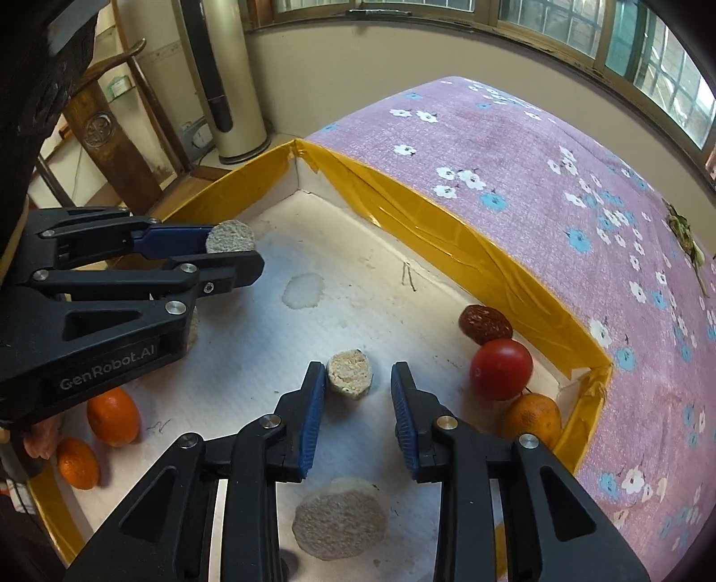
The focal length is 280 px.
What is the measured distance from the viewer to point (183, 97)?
1.113m

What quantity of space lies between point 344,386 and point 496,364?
6.7 cm

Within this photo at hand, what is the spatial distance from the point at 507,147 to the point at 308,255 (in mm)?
248

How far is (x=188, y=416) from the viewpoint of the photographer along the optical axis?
0.116 m

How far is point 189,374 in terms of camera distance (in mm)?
127

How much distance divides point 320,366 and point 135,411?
0.110 metres

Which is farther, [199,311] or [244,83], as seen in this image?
[244,83]

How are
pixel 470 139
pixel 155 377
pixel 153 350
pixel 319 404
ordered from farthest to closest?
pixel 470 139 → pixel 155 377 → pixel 319 404 → pixel 153 350

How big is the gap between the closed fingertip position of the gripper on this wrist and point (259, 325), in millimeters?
58

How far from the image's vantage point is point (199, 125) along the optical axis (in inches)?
53.59

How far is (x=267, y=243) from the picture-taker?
0.166m

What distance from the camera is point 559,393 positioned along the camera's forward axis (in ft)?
0.386

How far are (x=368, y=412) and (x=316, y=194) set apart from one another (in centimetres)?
14.5

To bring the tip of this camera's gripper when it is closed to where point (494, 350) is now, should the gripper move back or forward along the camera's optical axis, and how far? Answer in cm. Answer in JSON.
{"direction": "back", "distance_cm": 2.0}

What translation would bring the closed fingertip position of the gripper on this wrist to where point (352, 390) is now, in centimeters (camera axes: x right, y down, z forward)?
(-0.2, 0.3, -1.6)

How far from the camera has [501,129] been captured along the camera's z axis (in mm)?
250

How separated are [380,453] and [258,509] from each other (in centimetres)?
7.8

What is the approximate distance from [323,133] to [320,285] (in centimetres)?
18.6

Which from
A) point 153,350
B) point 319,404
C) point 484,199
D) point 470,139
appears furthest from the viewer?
point 470,139

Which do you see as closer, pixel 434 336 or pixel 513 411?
pixel 513 411

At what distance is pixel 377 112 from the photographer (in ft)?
0.874

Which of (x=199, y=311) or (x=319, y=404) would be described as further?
(x=199, y=311)

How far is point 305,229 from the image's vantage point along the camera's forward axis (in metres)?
0.170

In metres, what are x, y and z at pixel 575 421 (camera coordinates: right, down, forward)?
(0.103, 0.057, 0.088)

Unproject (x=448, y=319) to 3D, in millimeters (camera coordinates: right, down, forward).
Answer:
(50, 11, 141)

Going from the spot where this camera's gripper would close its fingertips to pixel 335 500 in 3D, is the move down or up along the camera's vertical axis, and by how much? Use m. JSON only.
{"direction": "down", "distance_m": 0.035}

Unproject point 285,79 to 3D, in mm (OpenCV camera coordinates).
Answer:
(-423, -1317, 1226)
